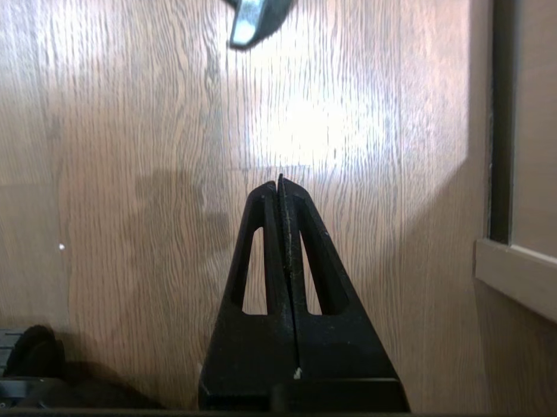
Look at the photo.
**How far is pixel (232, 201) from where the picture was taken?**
21.5 inches

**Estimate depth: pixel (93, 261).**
21.3 inches

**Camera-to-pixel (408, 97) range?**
21.9 inches

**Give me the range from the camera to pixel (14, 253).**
20.9 inches

